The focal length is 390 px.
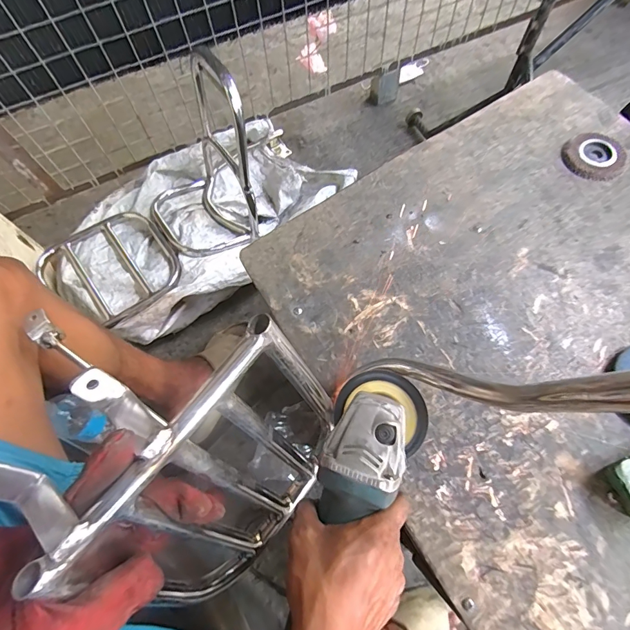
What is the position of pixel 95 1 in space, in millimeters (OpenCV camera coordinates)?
(-411, -588, 733)

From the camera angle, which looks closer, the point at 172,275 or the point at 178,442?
the point at 178,442

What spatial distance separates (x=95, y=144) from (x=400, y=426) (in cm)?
101.9

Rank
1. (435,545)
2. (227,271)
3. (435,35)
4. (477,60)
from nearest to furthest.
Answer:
1. (435,545)
2. (227,271)
3. (435,35)
4. (477,60)

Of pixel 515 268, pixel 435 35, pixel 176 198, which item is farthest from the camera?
pixel 435 35

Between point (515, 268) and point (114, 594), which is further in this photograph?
point (515, 268)

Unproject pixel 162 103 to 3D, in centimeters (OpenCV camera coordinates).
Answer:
(-50.4, -70.0, 129.2)

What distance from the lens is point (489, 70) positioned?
53.68 inches

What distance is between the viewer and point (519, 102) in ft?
2.044

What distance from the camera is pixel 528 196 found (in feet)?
1.798

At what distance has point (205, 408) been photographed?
0.979 ft

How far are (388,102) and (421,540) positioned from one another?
1301mm

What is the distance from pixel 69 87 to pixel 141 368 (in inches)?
25.54

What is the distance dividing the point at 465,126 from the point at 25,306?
655 mm

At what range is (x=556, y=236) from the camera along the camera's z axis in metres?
0.519

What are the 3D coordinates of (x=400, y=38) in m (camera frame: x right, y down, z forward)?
(0.258, -0.830, 1.172)

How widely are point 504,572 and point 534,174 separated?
0.508m

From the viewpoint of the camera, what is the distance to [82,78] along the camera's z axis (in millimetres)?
838

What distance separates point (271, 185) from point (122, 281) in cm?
49.6

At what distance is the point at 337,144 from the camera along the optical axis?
4.015 ft

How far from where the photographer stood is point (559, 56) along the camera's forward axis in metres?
1.432

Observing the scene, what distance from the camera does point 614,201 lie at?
53.7cm

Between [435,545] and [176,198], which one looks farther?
[176,198]
